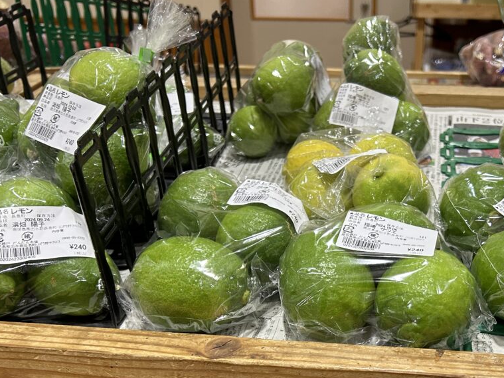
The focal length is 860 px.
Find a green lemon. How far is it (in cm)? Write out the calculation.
Location: (188, 283)
Endpoints: (129, 282), (248, 284)
Span in the image = sqrt((248 - 129)**2 + (284 - 282)**2) = 119 px
True span ~ 8.0 cm
Depth = focal length * true span / span in the image = 860 * 8.0 / 119 = 57.8 cm
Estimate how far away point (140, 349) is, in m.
0.54
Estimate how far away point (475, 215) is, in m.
0.63
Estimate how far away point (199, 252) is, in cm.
58.3
